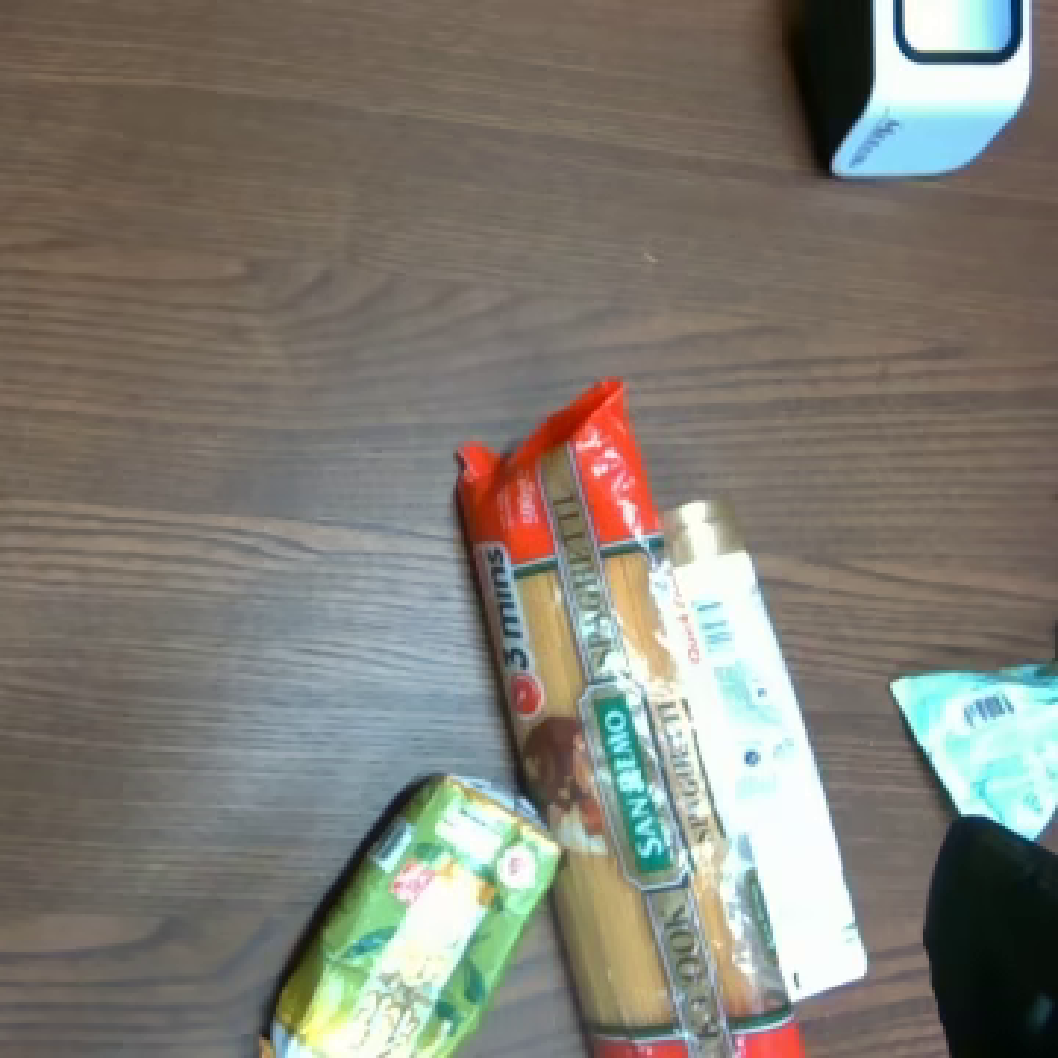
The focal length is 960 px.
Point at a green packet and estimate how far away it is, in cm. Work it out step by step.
Position in the image: (389, 985)
Endpoints: (339, 901), (499, 981)
Size in pixels = √((499 - 339)² + (981 - 901)²) = 179 px
Real size ≈ 6.6 cm
Depth = focal length · real size / size in pixels = 960 · 6.6 / 179 = 35.4 cm
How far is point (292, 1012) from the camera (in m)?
0.347
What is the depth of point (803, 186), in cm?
50.7
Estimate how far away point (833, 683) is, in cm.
44.3
